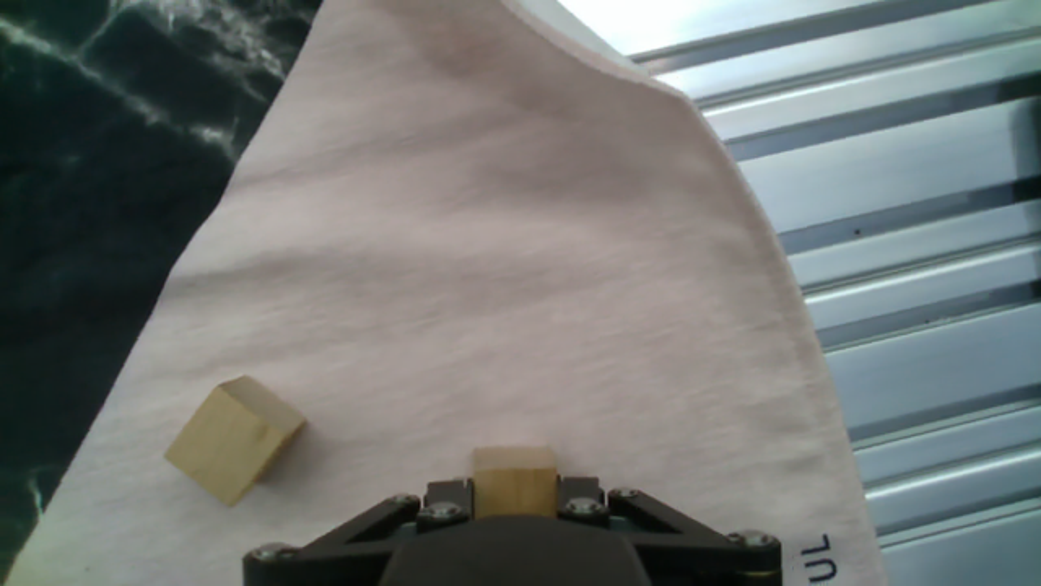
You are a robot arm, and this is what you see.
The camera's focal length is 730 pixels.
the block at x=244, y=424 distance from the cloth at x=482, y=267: 9.9 centimetres
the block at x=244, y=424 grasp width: 4.0 centimetres
